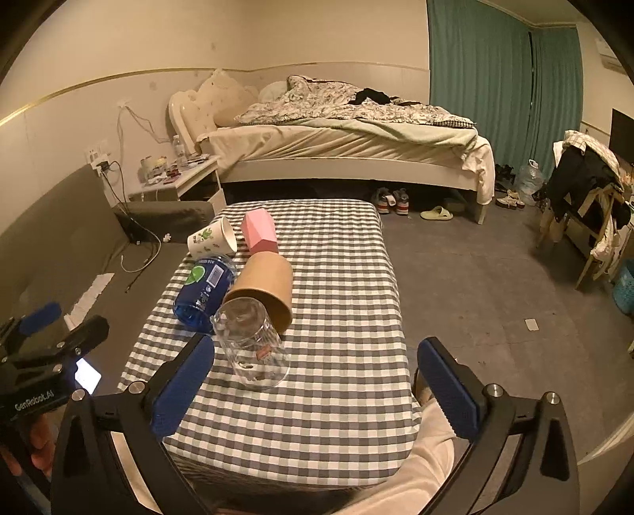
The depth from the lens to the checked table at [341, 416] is 22.2 cm.
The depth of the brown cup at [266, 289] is 26.4 cm.
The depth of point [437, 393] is 8.1 cm.
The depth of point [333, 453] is 19.0 cm.
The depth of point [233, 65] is 175.3 cm.
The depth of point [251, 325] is 21.7 cm.
